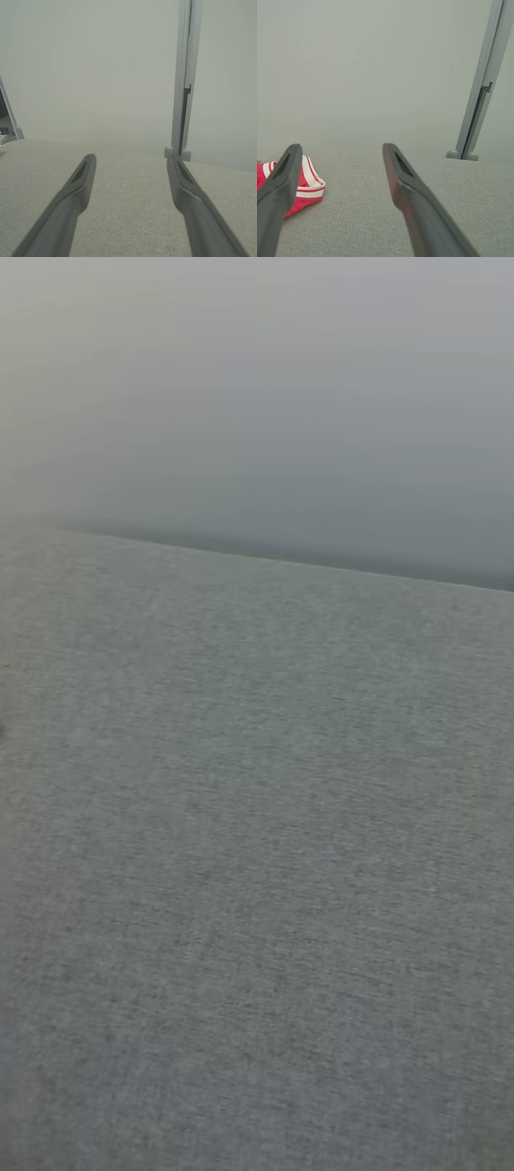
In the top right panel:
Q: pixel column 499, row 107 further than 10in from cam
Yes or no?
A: yes
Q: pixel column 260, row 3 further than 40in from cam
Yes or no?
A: no
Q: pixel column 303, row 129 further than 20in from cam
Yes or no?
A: yes
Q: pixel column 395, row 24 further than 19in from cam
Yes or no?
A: yes
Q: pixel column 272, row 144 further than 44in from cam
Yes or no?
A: no
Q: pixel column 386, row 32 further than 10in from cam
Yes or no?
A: yes
